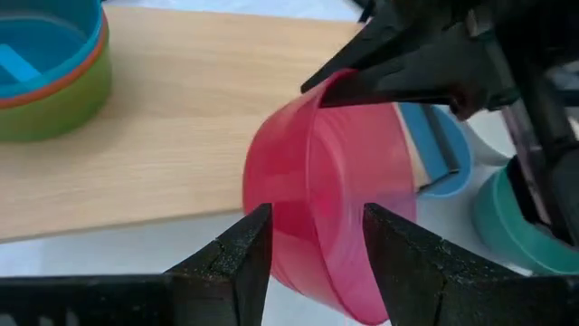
[request] how far ahead of the gripper tips is the green bowl at (39, 120) along its axis
Answer in inches.
[reply] 2.9 inches
[request] Is the gripper going to be short of the teal bowl at (503, 235) even after moving 7 inches in the direction it points? Write 1 for yes and 0 for no.
[reply] 1
[request] Moving forward 2 inches along where it's aimed, does the hand stay short of the pink bowl at (328, 164)? Write 1 for yes and 0 for no.
[reply] 1
[request] left or right for the teal bowl at (503, 235)
[reply] right
[request] do i go right to grab the pink bowl at (328, 164)? Write 1 for yes and 0 for no.
[reply] 1
[request] which way in the cam pic up or down so the jaws face the teal bowl at (503, 235)
[reply] down
[request] Sideways adjustment for the green bowl at (39, 120) in inches?
[reply] left 6.3 inches
